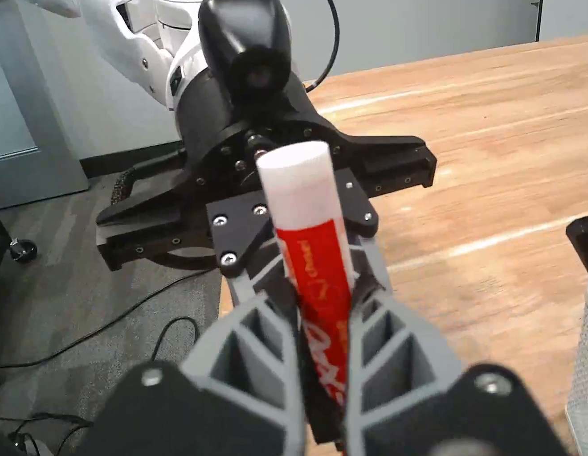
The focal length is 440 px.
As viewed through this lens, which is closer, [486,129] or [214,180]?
[214,180]

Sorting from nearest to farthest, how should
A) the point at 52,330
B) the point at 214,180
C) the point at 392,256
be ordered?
the point at 214,180, the point at 392,256, the point at 52,330

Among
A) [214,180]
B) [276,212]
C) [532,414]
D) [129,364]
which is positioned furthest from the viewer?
[129,364]

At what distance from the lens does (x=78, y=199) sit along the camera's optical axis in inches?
79.52

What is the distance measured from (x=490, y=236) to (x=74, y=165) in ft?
6.585

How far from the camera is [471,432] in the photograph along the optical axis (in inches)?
2.52

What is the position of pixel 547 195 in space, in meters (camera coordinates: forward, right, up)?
(0.422, 0.262, 0.030)

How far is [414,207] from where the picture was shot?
1.447 feet

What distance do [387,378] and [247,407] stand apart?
0.091 feet

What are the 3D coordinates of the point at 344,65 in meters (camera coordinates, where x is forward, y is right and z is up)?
(2.004, 0.240, 0.779)

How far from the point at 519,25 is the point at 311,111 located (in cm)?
234.5

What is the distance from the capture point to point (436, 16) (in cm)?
191.4

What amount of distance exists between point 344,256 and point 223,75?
0.295 feet

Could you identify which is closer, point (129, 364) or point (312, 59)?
point (129, 364)

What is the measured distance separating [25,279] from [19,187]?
2.005 feet

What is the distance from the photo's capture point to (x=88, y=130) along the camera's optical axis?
203.4cm

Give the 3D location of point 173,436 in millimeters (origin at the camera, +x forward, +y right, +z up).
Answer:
(67, -18, -32)

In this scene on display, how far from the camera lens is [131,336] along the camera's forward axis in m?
1.343

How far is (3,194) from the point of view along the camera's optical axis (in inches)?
78.77

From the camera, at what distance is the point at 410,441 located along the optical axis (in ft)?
0.207

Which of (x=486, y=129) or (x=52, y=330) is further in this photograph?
(x=52, y=330)

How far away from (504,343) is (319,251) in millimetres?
259

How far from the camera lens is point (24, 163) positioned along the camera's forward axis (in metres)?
1.922
